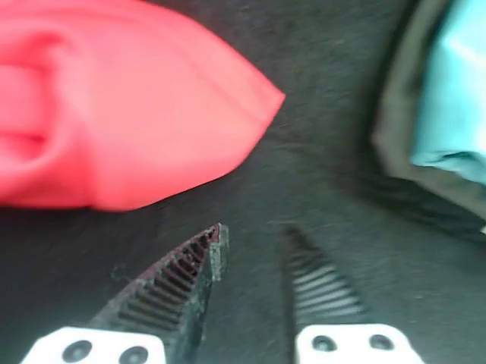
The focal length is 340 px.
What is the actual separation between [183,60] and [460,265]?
0.19 metres

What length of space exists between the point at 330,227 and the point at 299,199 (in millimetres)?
23

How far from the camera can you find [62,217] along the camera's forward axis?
0.571ft

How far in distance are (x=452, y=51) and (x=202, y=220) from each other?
0.466ft

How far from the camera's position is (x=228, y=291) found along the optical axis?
185 millimetres

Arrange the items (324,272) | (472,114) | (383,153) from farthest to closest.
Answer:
(383,153), (472,114), (324,272)

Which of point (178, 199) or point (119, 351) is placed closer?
point (119, 351)

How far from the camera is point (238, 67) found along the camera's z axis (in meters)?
0.18

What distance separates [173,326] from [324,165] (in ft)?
0.42

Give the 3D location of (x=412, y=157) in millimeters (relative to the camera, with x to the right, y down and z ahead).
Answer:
(79, -9, 158)

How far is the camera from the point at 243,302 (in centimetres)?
18.6

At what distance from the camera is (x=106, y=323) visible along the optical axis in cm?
8.3

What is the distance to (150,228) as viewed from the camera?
0.18m

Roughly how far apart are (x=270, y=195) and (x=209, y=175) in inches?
1.38

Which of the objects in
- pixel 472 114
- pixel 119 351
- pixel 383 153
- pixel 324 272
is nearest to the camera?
pixel 119 351

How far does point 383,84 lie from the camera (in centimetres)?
18.8

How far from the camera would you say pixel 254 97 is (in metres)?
0.18

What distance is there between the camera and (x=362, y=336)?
0.08 meters

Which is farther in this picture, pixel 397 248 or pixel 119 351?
pixel 397 248

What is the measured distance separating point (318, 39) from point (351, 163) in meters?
0.07

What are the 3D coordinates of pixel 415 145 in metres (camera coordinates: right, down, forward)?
(0.080, -0.014, 0.157)

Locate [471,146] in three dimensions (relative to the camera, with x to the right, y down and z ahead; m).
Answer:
(0.089, -0.012, 0.133)

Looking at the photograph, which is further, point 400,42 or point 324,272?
point 400,42
